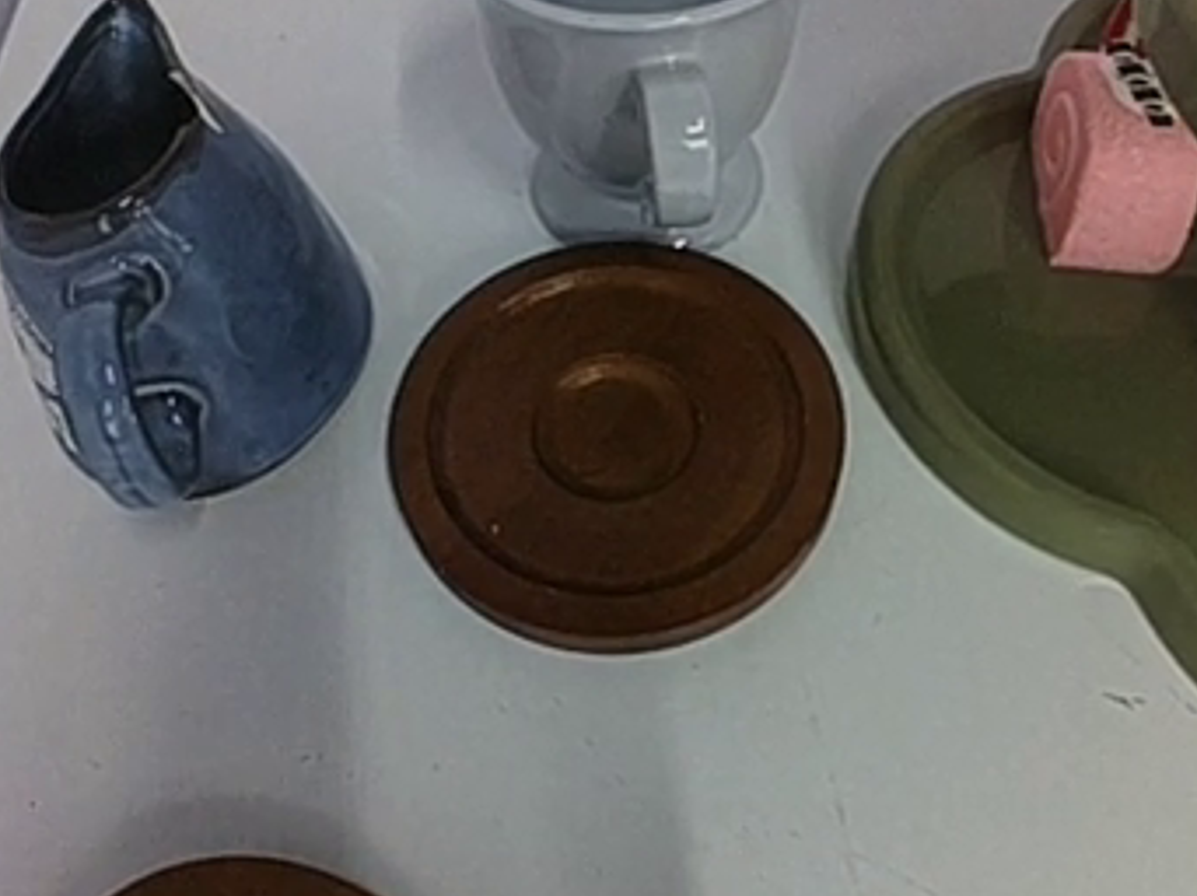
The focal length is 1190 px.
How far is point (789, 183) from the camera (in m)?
0.339
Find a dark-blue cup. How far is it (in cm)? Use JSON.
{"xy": [190, 316], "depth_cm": 23.8}
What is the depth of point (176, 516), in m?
0.274
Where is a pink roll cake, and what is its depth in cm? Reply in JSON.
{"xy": [1118, 152], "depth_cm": 30.1}
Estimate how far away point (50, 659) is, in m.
0.253
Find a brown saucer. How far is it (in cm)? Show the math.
Pixel: (621, 414)
Edge pixels: (390, 448), (841, 448)
Size in pixels = 841 - 390 = 451 px
True size: about 10.8 cm
Distance from the camera = focal length * true size / size in pixels = 1190 * 10.8 / 451 = 28.5 cm
